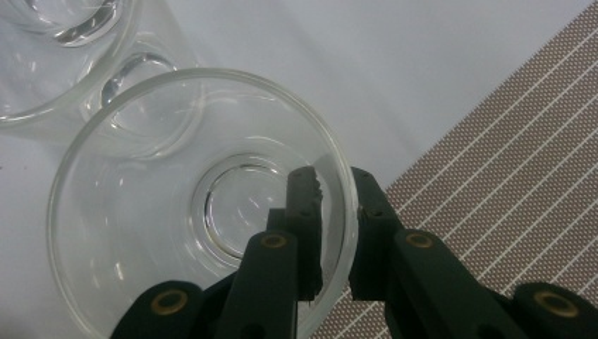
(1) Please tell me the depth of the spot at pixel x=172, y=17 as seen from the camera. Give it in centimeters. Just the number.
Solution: 16.7
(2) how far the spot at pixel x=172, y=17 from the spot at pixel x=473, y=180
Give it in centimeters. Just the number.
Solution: 18.2
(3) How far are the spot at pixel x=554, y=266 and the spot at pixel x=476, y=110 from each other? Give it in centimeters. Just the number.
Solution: 8.7
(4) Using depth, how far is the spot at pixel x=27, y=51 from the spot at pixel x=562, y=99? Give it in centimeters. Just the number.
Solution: 28.7
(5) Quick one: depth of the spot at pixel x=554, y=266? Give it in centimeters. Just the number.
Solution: 15.3
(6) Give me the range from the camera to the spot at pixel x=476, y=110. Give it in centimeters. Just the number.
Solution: 16.2
